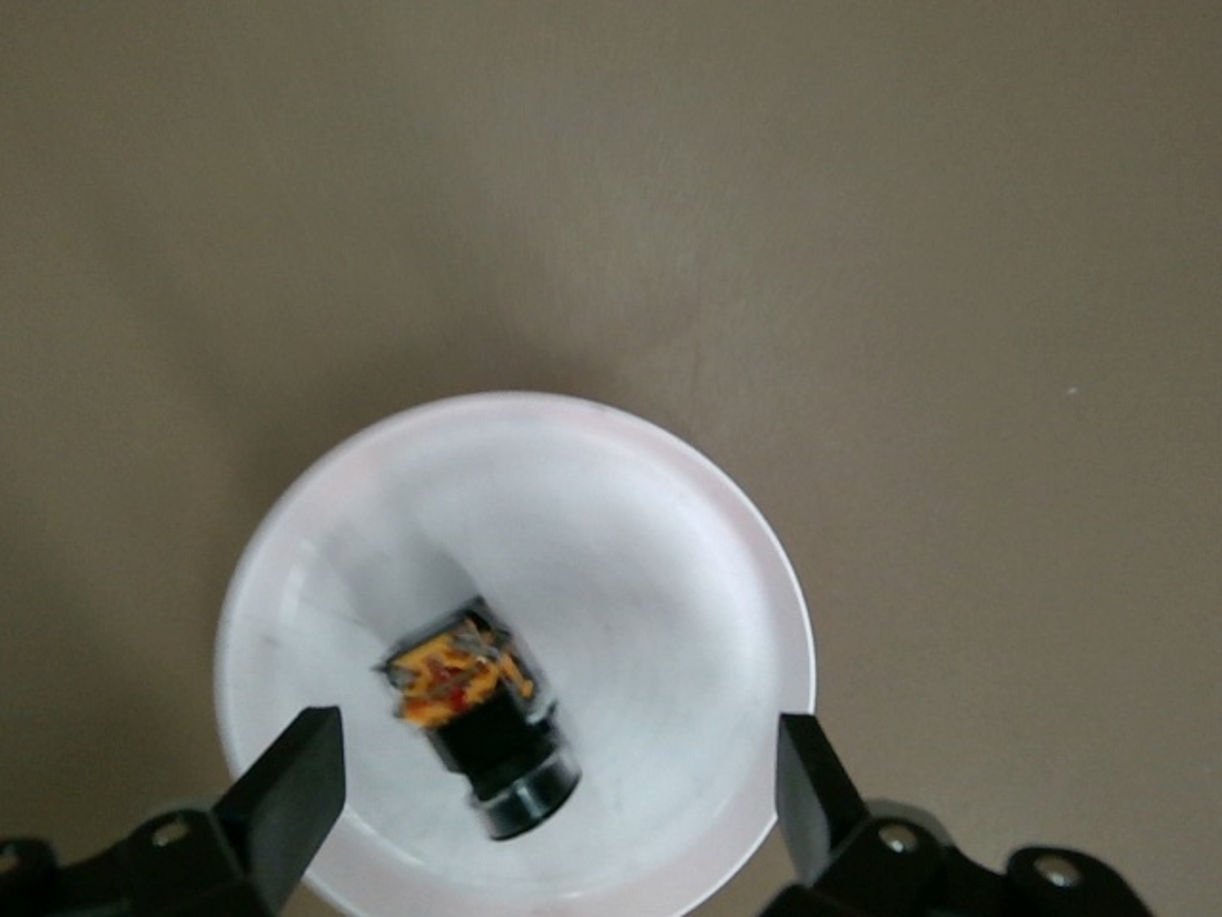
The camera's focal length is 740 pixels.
What's the depth of the pink plate in this frame?
A: 0.498 m
B: 0.229 m

B: 0.229 m

Teleop here, how wide is the switch so I can set the jaws?
A: 0.037 m
B: 0.072 m

A: 0.037 m

wondering how long the switch is
A: 0.065 m
B: 0.029 m
C: 0.019 m
D: 0.043 m

A: 0.065 m

Distance of the switch from the lens?
A: 0.217 m
B: 0.072 m
C: 0.125 m

A: 0.217 m

